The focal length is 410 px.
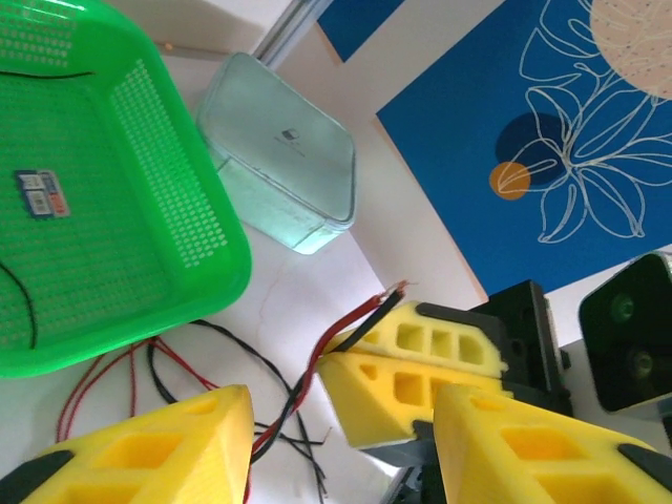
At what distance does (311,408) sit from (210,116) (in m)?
0.381

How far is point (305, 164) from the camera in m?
0.589

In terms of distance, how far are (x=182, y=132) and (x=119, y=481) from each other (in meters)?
0.447

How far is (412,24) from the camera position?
67.0 cm

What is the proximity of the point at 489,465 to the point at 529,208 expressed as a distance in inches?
26.00

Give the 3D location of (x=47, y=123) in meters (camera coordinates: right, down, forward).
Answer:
(-0.314, -0.139, 0.444)

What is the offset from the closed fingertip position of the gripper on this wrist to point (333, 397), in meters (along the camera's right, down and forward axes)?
(-0.003, 0.017, 0.052)

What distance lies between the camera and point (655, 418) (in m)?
0.123

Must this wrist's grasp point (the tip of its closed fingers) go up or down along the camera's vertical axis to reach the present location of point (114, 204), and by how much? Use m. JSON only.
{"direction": "up", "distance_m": 0.087}

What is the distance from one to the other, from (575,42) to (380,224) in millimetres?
413

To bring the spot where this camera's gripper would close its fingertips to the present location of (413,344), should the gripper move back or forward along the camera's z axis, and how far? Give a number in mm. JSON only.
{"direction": "forward", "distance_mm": 56}

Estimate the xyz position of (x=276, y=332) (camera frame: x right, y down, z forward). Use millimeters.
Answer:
(-77, 105, 534)

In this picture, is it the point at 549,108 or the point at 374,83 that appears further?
the point at 374,83

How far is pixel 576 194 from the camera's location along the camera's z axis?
0.610m

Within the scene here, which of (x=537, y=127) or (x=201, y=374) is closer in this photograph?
(x=201, y=374)

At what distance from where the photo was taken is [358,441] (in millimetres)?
145

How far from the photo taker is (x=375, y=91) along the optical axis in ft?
2.413

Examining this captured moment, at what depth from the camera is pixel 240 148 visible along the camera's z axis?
51.1 centimetres

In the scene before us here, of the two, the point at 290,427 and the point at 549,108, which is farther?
the point at 549,108

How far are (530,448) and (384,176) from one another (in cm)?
71.8

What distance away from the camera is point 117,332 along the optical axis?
310 mm

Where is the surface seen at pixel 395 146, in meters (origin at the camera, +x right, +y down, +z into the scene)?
(0.105, -0.188, 0.742)

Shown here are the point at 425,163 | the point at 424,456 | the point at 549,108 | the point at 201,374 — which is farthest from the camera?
the point at 425,163

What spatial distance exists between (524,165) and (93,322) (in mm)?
612

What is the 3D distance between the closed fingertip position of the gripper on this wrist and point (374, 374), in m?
0.047

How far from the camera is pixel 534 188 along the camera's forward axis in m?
0.638

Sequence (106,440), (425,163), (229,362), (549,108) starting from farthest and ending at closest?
(425,163) → (549,108) → (229,362) → (106,440)
